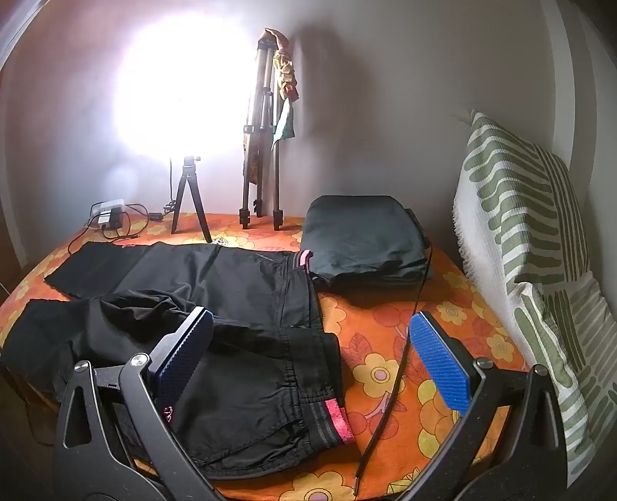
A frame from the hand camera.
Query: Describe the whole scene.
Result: Black garments and a folded dark item lie on a bright floral cloth, with a dark cord running across it. Behind them, a glaring light and two tripods stand near a pale wall, with some cables to the left. A green and white striped cushion leans on the right, and two gripper jaws with blue pads extend in from the bottom.
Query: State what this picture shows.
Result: A robot gripper with blue pads reaches toward dark clothing laid on a surface covered with orange floral fabric.
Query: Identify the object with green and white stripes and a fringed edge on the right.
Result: It looks like a striped cushion or pillow.
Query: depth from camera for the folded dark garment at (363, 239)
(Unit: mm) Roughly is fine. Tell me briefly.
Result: About 442mm.
